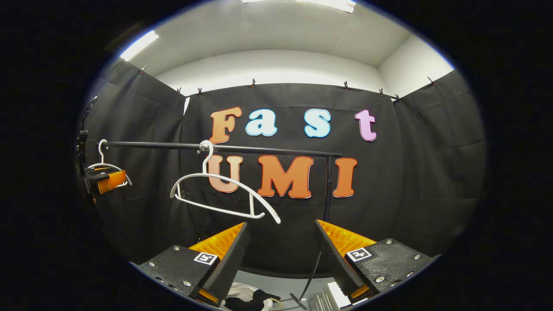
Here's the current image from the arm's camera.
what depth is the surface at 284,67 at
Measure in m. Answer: 1.149 m.
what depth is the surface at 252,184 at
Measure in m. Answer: 0.957 m.
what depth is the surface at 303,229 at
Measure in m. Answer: 0.898 m.
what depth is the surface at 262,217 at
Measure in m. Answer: 0.944 m.
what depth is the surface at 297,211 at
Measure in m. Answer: 0.917 m.
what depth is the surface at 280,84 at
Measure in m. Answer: 1.074 m.
